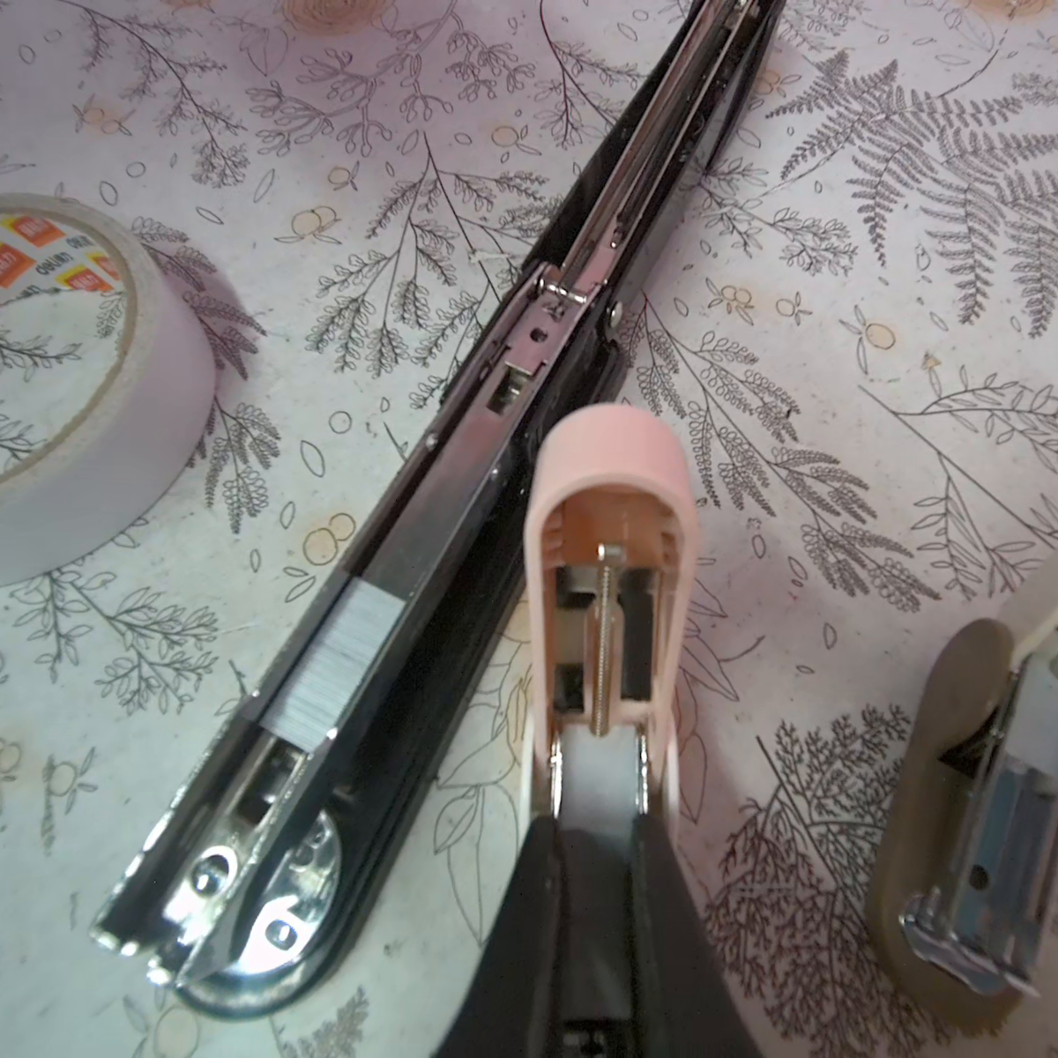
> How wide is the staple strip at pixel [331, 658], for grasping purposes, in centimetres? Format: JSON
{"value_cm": 1.1}
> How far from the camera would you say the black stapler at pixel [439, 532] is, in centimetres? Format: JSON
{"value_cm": 11.5}
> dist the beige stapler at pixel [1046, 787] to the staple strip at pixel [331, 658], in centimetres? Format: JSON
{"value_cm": 12.8}
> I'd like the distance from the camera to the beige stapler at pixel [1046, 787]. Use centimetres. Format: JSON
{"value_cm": 10.6}
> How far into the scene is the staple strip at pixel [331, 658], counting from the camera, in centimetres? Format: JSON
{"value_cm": 10.2}
